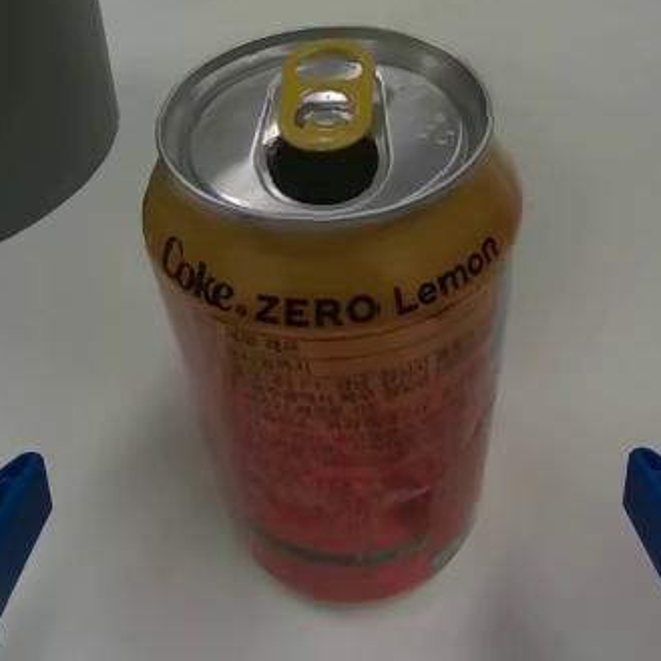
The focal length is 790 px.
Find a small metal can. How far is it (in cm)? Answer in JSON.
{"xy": [334, 266], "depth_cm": 11.5}
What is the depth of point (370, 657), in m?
0.189
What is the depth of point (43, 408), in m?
0.246
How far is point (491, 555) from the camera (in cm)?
20.6
